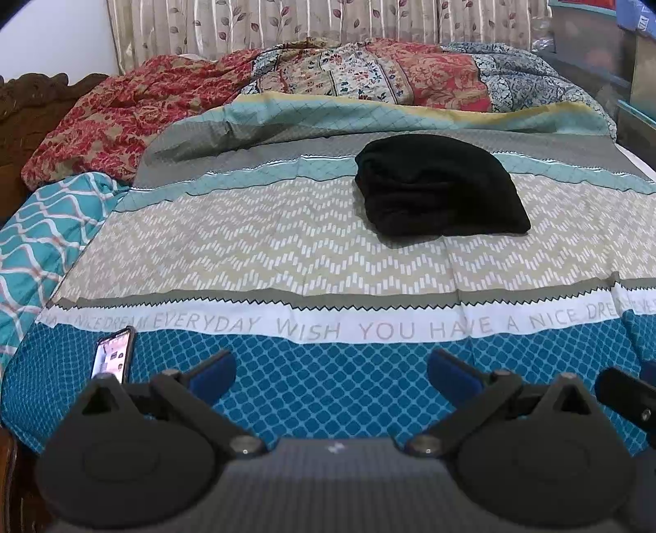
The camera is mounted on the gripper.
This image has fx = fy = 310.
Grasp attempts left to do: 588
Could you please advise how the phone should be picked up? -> Grip it gently by its side edges and avoid pressing on the screen.
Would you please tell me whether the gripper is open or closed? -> It is open.
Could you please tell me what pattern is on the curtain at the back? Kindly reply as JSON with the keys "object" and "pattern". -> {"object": "curtain", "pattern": "small leaf-like shapes"}
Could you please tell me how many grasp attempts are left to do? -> There are 588 grasp attempts left to do.
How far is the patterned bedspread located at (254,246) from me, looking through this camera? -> It's about 39.1 centimetres away.
